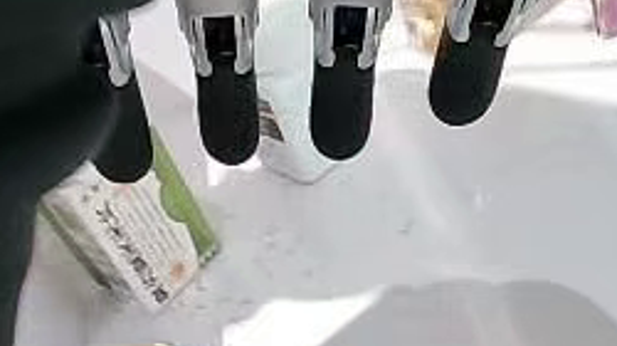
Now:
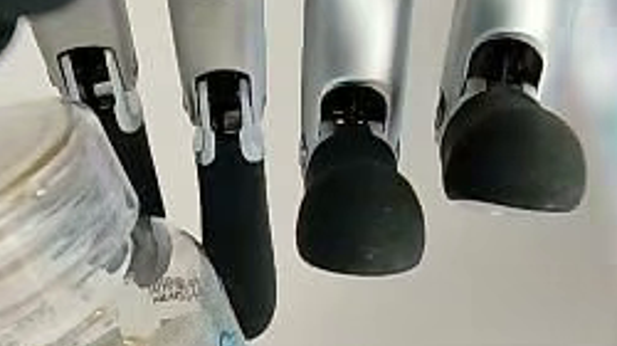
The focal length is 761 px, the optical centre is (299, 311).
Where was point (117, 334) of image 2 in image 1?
moved
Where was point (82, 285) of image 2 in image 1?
moved
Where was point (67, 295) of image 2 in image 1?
moved
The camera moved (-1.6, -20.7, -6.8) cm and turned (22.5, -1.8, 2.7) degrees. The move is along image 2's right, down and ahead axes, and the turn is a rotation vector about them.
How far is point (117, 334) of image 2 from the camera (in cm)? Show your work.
In image 1: it moved, so can't triangulate
Depth by eye ≈ 8.8 cm
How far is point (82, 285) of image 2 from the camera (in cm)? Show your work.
In image 1: it moved, so can't triangulate
Depth by eye ≈ 8.5 cm
